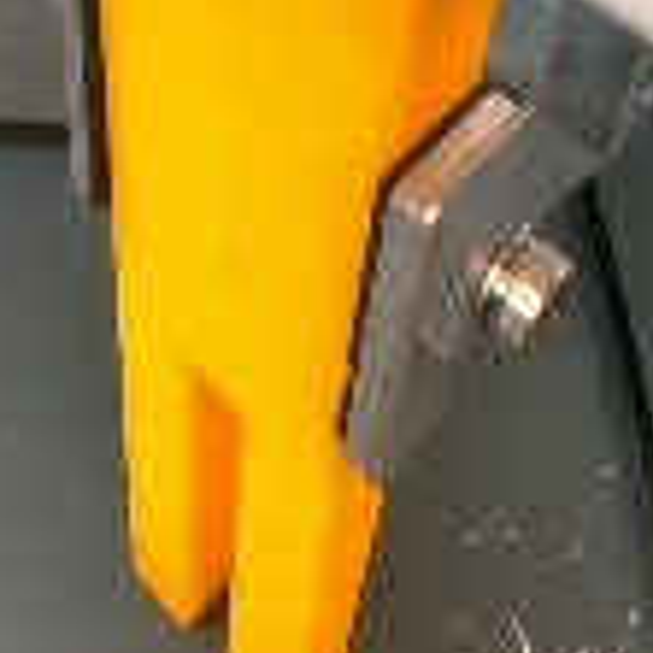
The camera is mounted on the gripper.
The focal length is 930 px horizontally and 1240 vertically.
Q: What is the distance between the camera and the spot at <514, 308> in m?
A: 0.114 m
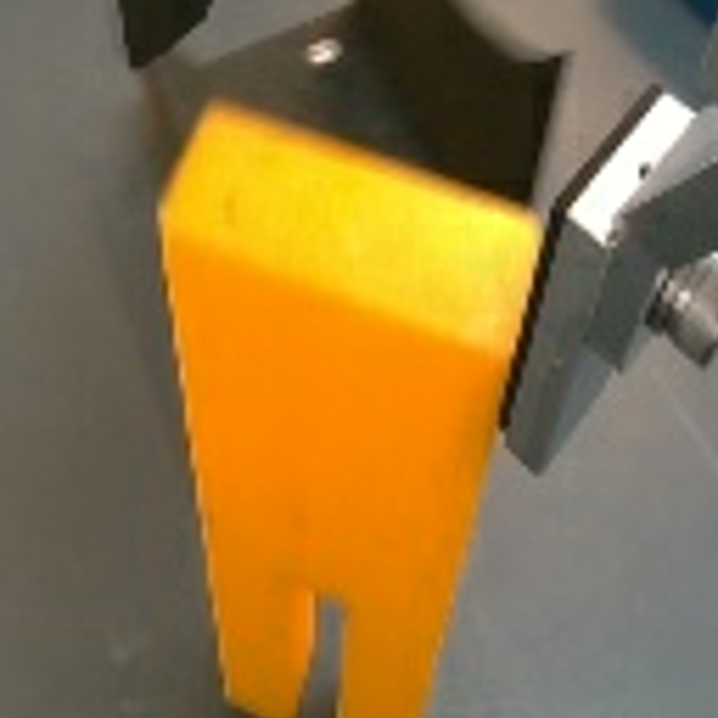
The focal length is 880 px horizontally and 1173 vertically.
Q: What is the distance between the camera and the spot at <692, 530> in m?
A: 0.278 m
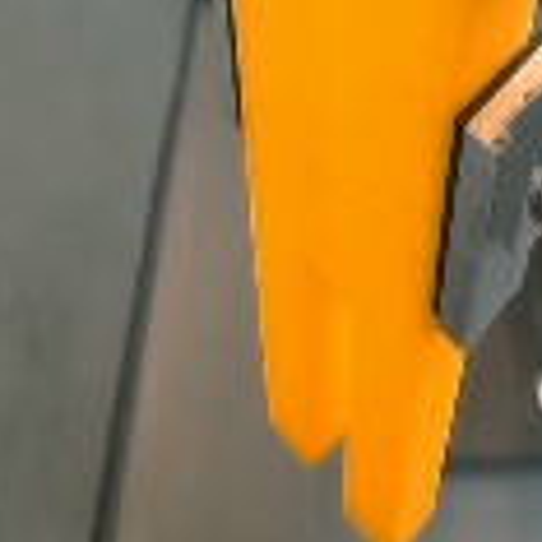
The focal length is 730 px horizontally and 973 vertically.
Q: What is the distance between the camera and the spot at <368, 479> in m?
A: 0.200 m
